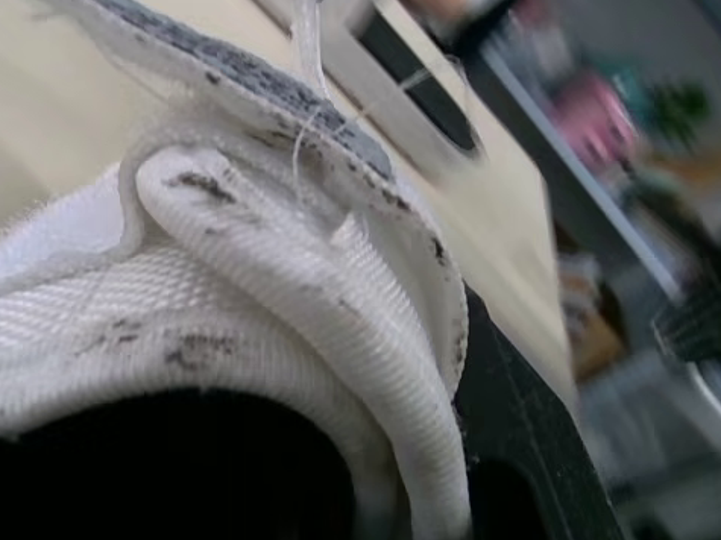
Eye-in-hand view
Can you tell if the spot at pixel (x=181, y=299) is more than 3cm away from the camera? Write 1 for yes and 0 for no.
1
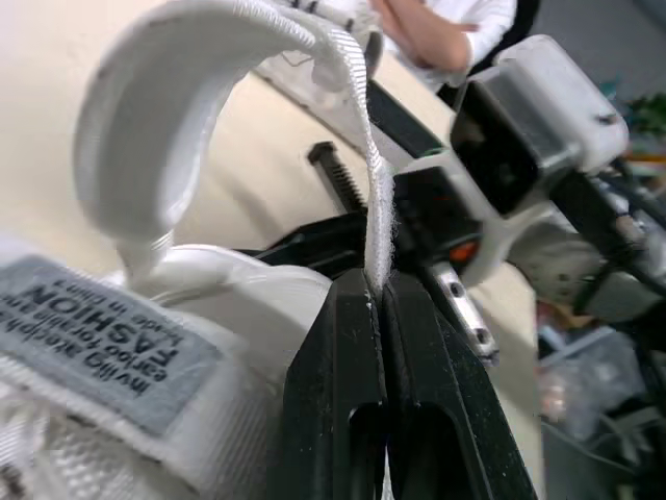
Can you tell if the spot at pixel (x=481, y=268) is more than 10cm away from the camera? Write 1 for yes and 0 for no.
1
